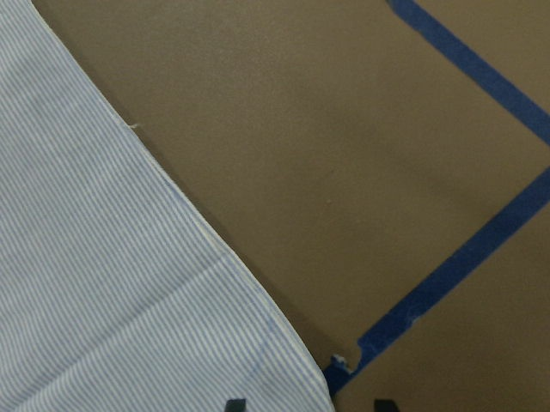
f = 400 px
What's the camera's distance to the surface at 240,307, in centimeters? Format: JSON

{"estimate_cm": 17.3}

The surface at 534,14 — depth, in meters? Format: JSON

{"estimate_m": 0.175}

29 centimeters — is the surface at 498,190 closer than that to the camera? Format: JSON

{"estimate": true}

